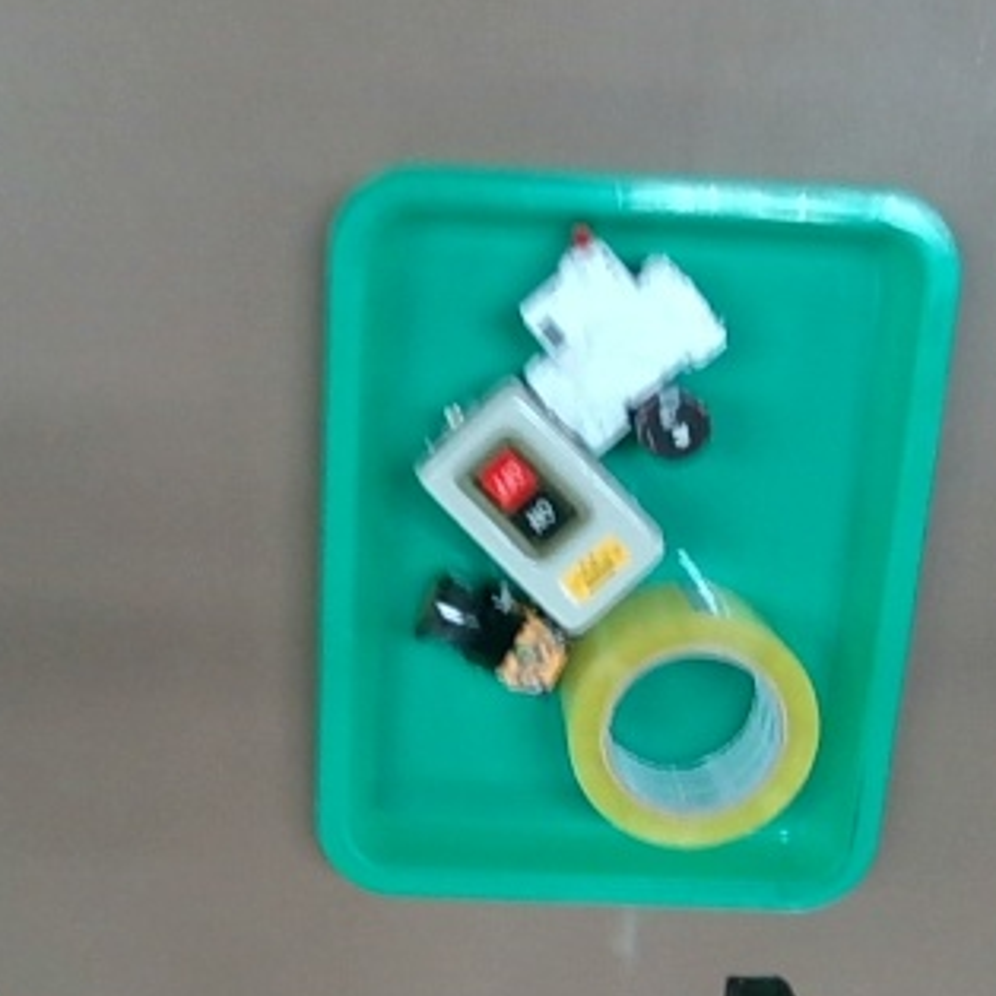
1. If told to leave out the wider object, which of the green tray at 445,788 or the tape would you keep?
the tape
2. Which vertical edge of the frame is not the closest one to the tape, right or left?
left
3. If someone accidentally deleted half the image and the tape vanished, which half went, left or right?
right
